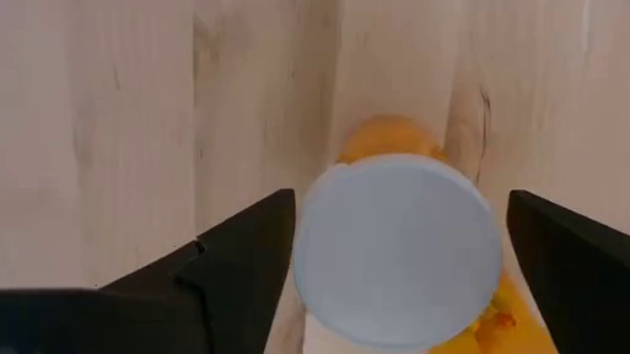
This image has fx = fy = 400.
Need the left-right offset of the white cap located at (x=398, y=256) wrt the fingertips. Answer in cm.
0.4 centimetres to the left.
